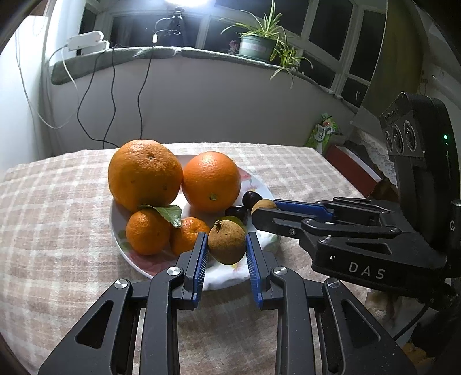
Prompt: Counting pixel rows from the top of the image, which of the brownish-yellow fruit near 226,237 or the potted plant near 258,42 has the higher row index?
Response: the brownish-yellow fruit

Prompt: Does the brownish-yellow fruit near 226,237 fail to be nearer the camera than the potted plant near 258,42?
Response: no

